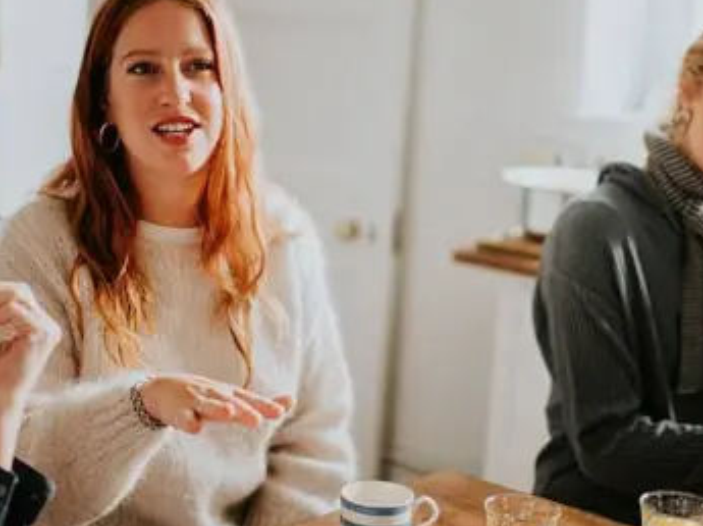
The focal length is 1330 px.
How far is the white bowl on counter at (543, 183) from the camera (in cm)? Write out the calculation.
Edges: (500, 177), (597, 177)
Real span: about 20.9 cm
Span in the image = 597 - 500 = 97 px
Distance from the camera = focal length * real span / span in the image = 1330 * 20.9 / 97 = 286.6 cm
